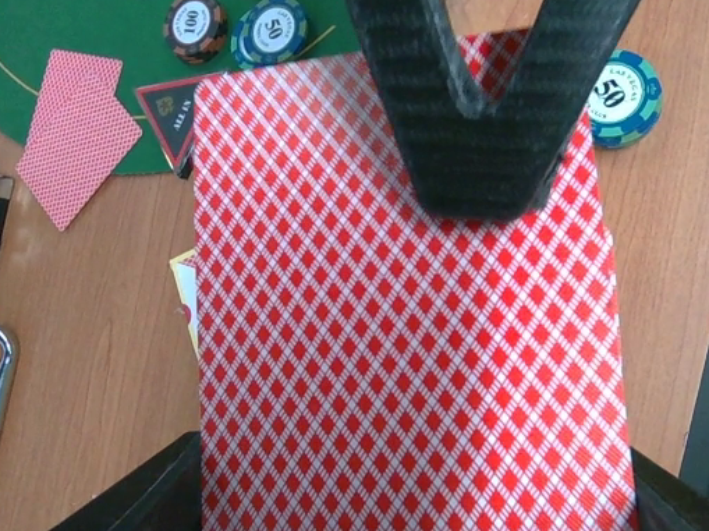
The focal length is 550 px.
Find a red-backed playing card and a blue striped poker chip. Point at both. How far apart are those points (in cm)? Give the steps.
Red-backed playing card: pixel (81, 142), depth ≈ 35.2 cm
Blue striped poker chip: pixel (626, 95), depth ≈ 23.9 cm
Gap across the image ≈ 30.7 cm
Depth gap = 35.2 - 23.9 = 11.3 cm
Straight-line distance = √(gap across the image² + depth gap²) = √(30.7² + 11.3²) = 32.7 cm
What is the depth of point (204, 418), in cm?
8.5
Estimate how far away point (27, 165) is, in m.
0.366
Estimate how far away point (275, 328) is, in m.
0.084
